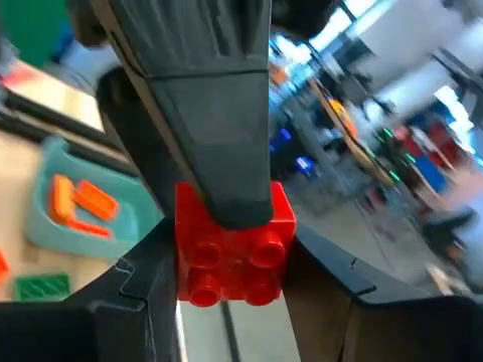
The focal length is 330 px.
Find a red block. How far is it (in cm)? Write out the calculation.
Pixel: (232, 244)
Edge pixels: (176, 244), (291, 243)
Span in pixels = sqrt((291 - 176)**2 + (244 - 243)**2) = 115 px
True span ~ 3.1 cm
Depth = focal length * true span / span in pixels = 330 * 3.1 / 115 = 8.9 cm
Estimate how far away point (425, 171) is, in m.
4.04
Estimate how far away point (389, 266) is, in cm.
428.8
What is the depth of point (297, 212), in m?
3.30
